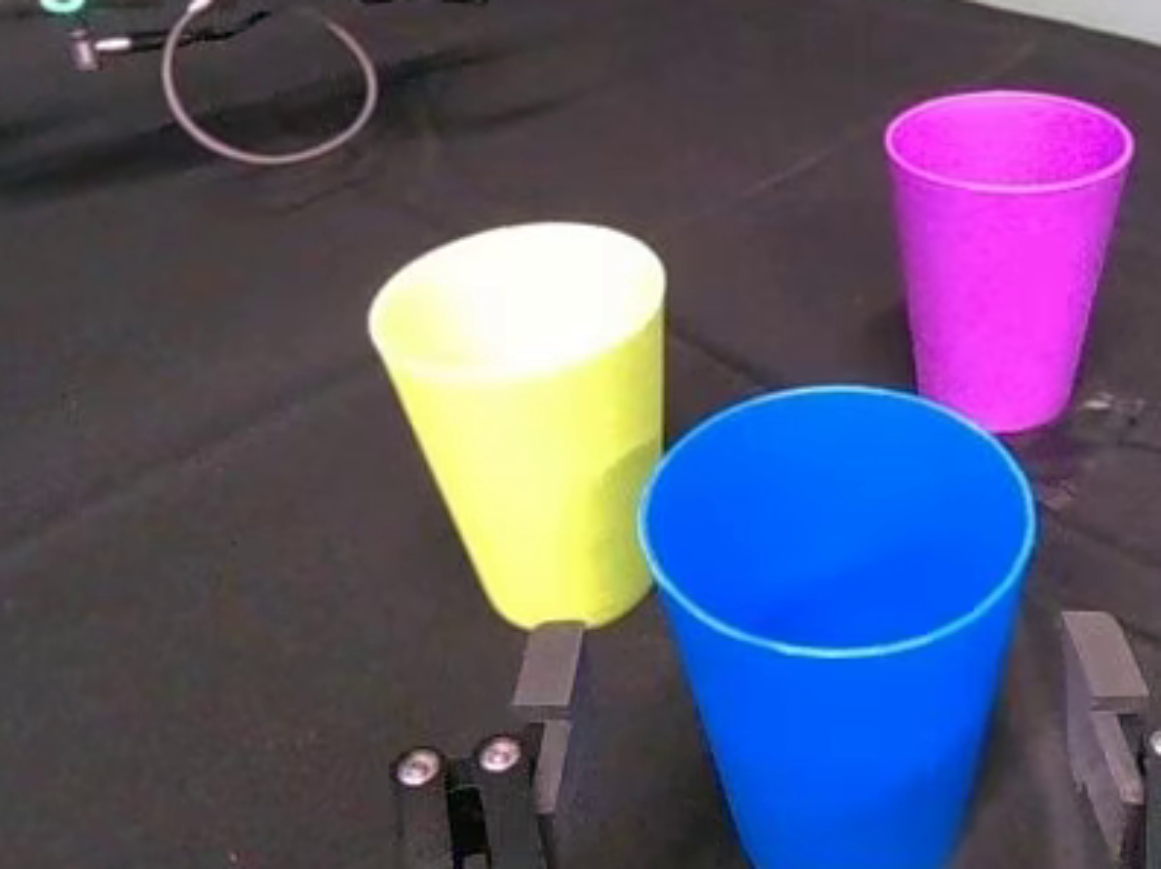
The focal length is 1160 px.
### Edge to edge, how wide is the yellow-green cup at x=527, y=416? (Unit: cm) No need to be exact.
5 cm

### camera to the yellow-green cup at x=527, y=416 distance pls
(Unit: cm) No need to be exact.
23 cm

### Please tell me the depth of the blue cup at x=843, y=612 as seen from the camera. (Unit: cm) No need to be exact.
23 cm

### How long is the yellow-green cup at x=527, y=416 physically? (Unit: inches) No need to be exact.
4 in

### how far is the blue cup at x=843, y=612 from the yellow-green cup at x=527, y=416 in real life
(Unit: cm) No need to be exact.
7 cm

